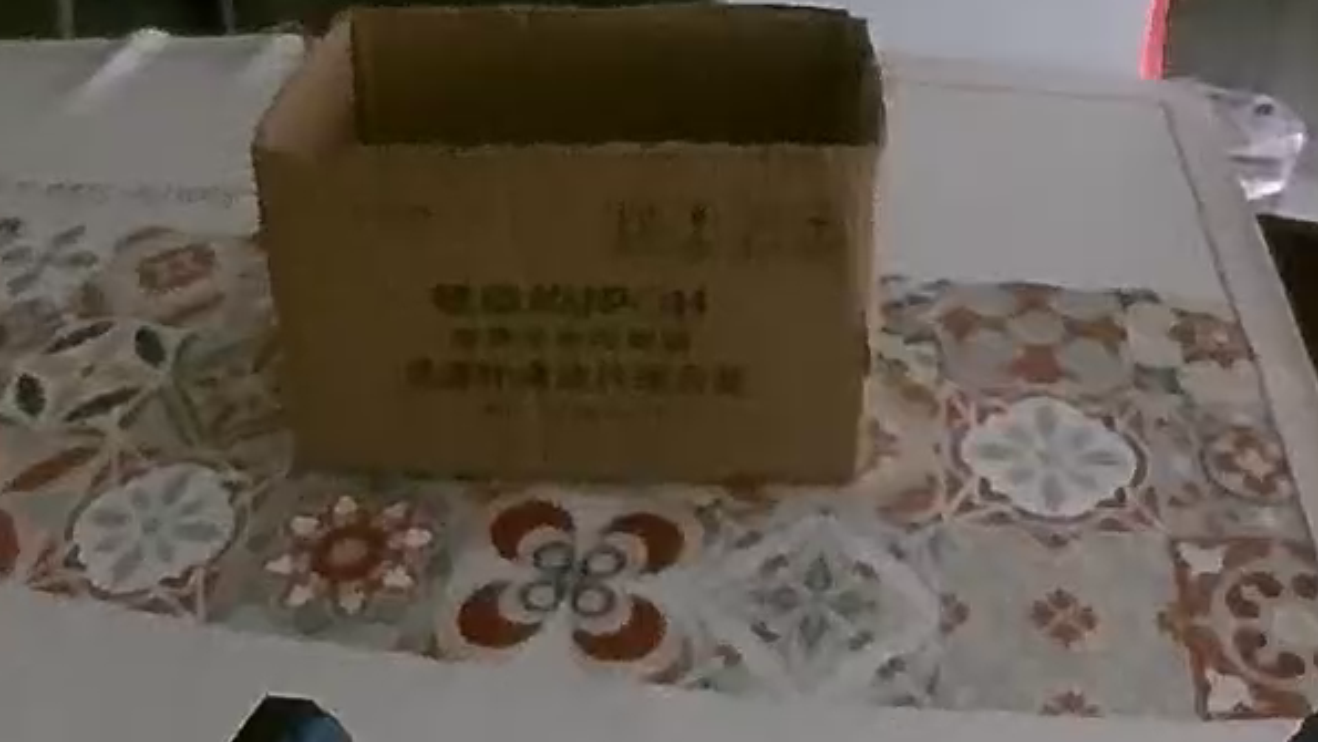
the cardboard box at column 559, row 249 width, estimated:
22 cm
